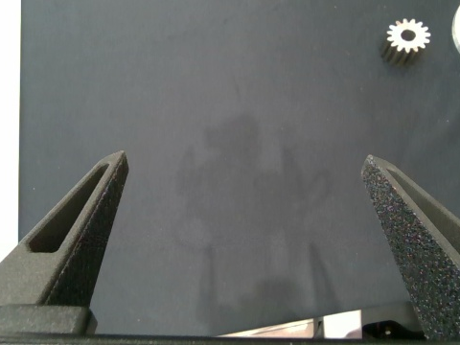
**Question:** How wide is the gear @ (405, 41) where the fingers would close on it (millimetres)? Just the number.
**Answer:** 39

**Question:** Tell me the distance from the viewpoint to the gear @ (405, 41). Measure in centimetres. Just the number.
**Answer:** 32.0

